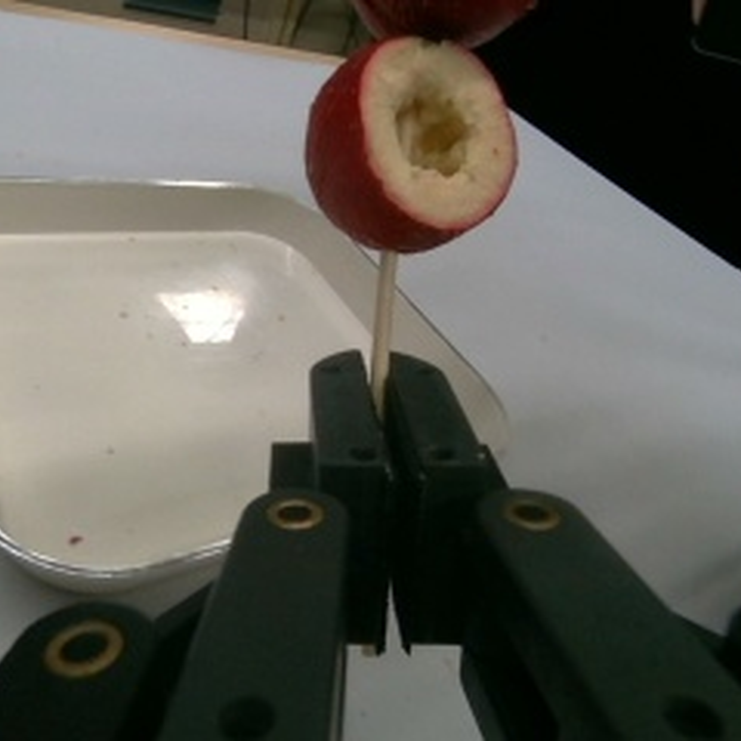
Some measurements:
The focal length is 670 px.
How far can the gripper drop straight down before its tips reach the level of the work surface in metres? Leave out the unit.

0.062

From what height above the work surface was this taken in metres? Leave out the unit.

0.134

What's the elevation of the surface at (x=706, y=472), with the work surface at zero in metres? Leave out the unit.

0.000

